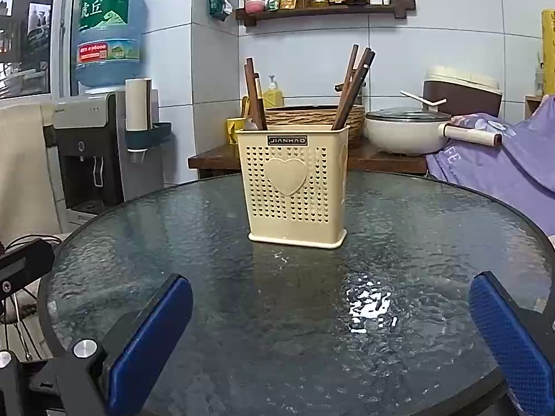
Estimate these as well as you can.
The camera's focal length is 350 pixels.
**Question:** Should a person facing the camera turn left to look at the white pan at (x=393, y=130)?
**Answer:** Yes.

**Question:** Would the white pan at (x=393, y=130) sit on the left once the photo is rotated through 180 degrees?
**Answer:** Yes.

